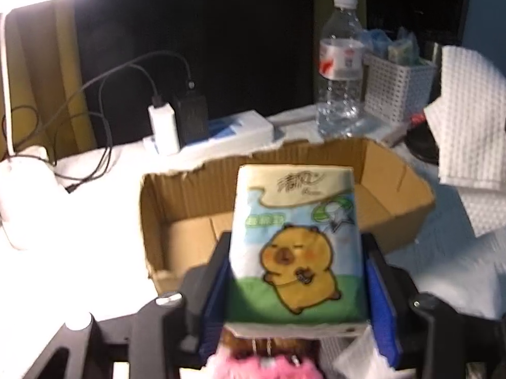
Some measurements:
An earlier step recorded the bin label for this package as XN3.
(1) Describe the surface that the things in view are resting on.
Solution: They are resting on a pale tabletop that looks very bright on the left side.
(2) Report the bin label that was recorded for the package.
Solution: XN3
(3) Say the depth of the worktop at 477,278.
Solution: roughly 26.9 centimetres
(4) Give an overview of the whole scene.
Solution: A gripper with blue-lined jaws holds a small printed package in front of an open cardboard box on a cluttered table. Behind the box are a power strip with plugged-in chargers and cables, a clear plastic bottle and a light-coloured basket. A white textured cloth or paper hangs at the right.
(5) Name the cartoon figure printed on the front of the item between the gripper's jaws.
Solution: A yellow-orange cartoon animal
